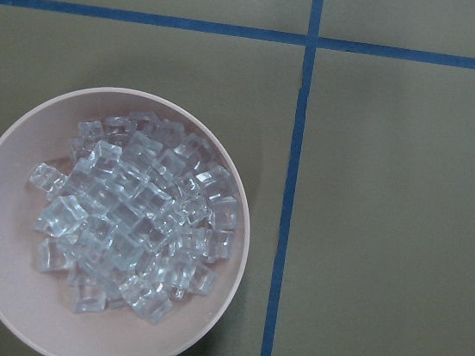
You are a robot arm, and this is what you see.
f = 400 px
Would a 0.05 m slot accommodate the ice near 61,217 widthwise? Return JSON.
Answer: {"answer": true}
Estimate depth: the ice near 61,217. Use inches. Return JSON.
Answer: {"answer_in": 12.5}
